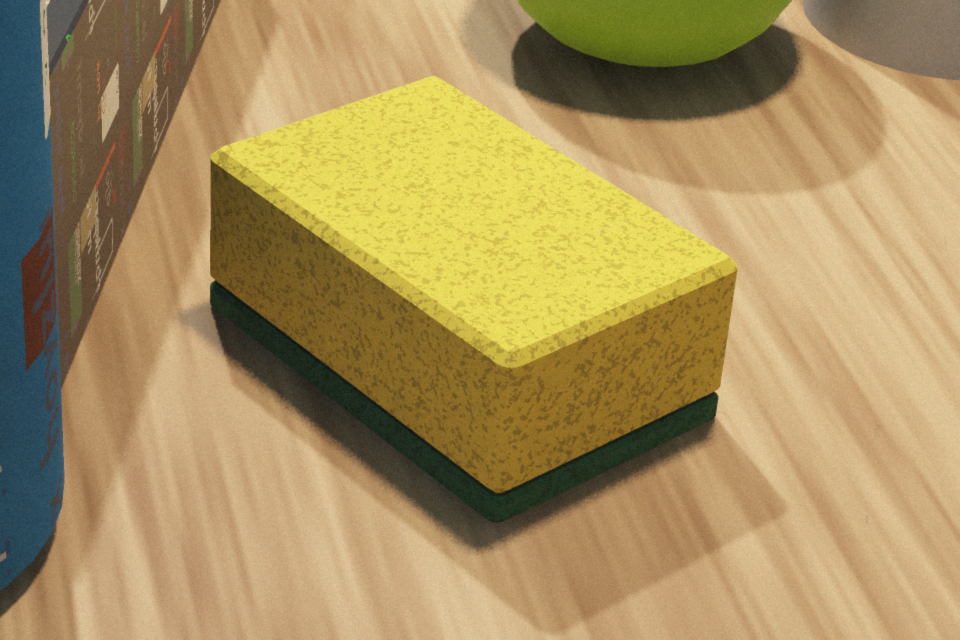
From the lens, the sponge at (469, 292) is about 0.43 metres away.
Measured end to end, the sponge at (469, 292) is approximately 0.11 metres.
